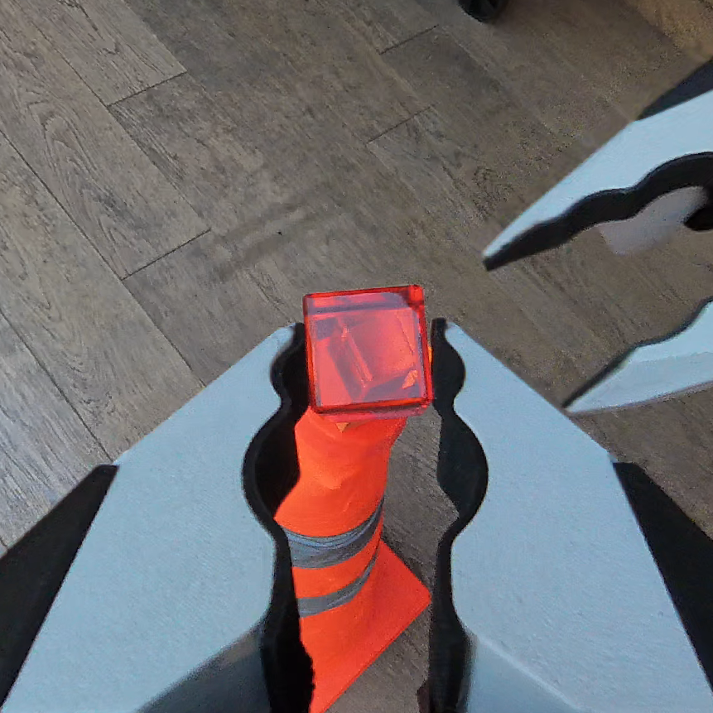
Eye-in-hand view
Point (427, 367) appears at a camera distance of 5.2in.
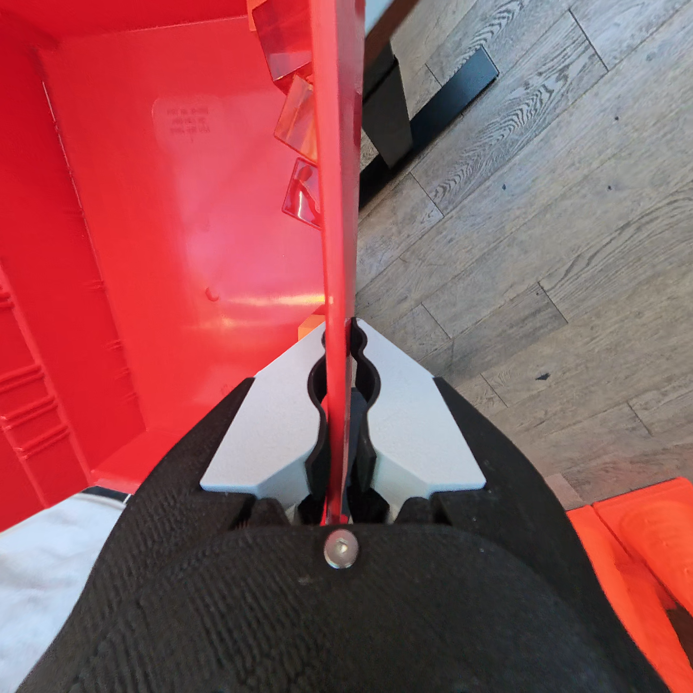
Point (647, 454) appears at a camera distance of 38.9in.
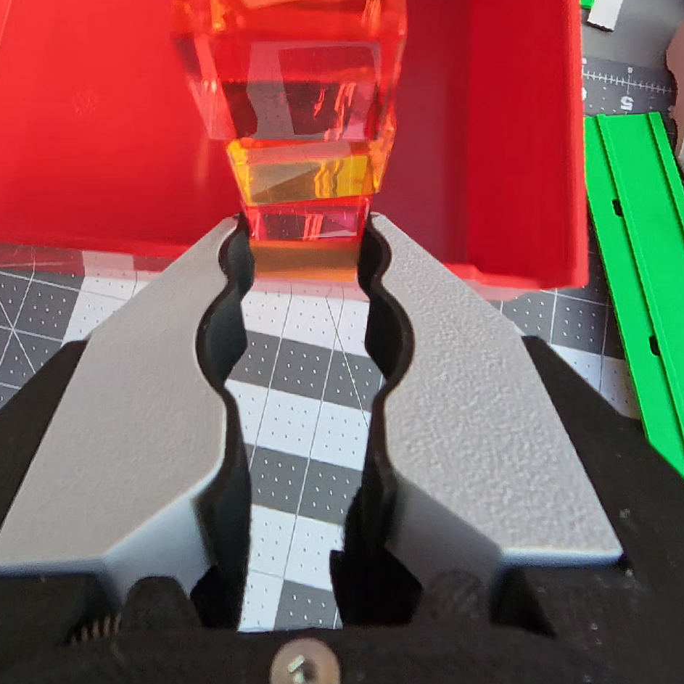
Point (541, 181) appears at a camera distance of 8.5in.
